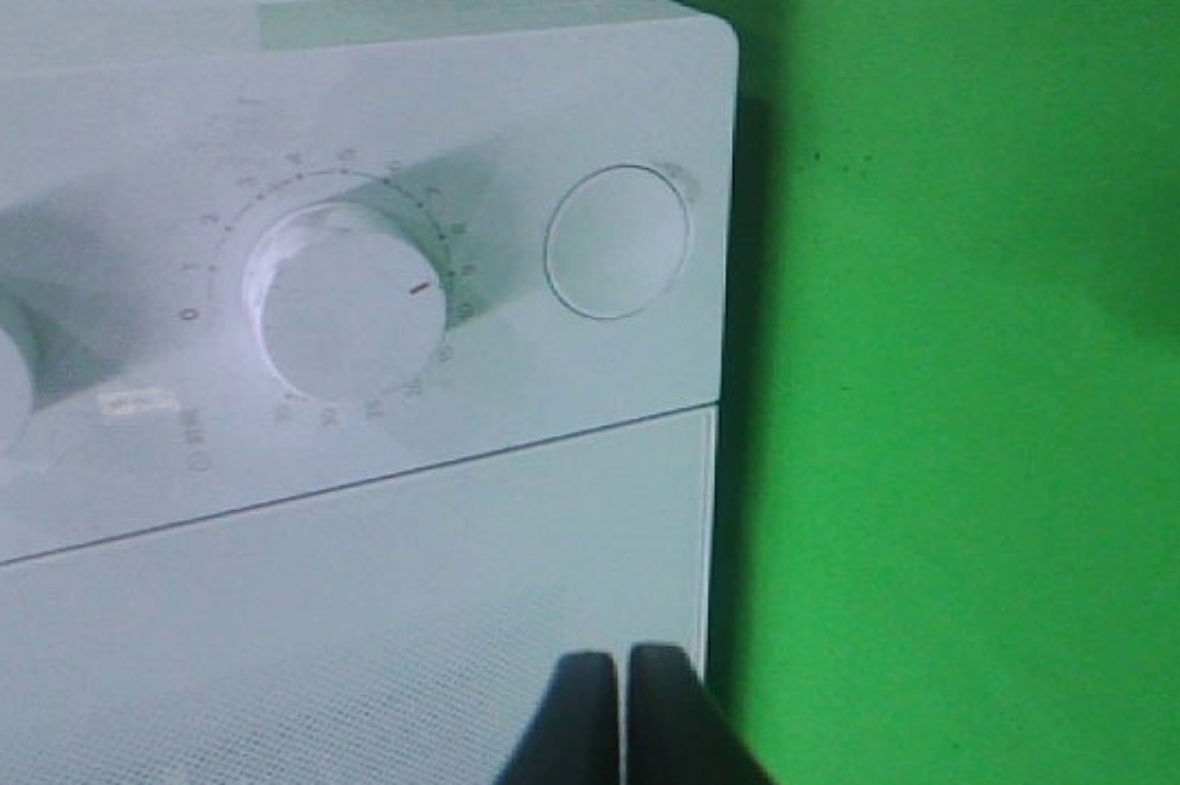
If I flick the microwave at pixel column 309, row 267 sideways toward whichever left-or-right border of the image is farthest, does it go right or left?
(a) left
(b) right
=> b
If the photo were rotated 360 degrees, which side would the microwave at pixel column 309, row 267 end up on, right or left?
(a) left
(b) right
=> a
